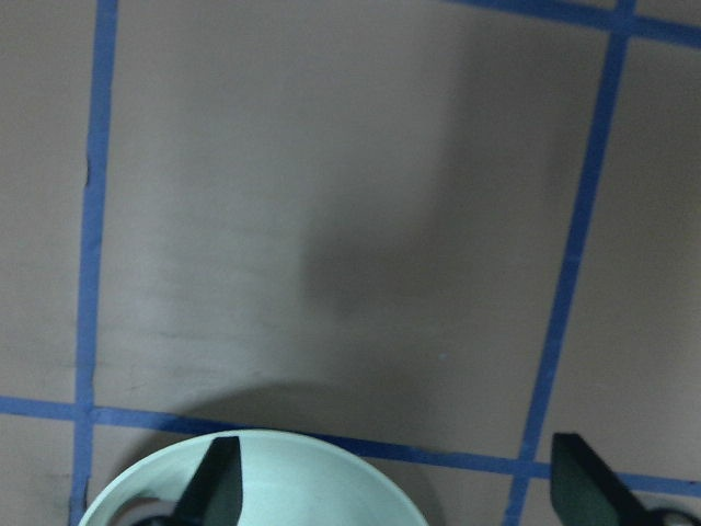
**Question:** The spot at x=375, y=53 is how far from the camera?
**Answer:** The camera is 25.3cm from the spot at x=375, y=53.

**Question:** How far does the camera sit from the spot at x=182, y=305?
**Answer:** 26.5cm.

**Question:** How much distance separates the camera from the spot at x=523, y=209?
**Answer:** Looks like 26.7cm.

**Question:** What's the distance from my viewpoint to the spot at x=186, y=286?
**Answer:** Somewhere near 26.4cm.

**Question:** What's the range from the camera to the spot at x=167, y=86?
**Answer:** Its depth is about 25.0cm.

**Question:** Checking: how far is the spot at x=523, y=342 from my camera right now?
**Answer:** That's 27.7cm.

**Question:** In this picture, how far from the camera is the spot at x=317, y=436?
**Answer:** 27.9cm, roughly.

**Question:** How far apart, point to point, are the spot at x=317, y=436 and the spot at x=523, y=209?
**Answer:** Estimated: 16.5cm.

